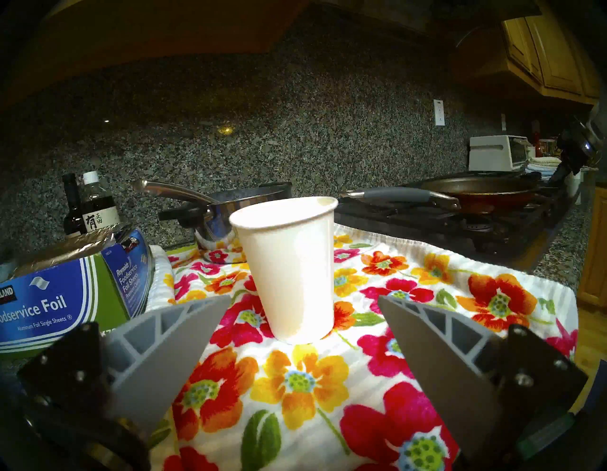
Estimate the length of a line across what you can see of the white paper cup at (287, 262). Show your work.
True size ≈ 12.4 cm
Endpoints: (282, 199), (294, 343)
Size in the image = √((294 - 282)² + (343 - 199)²) = 144 px
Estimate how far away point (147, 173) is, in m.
0.500
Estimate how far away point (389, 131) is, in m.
0.808
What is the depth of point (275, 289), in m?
0.163
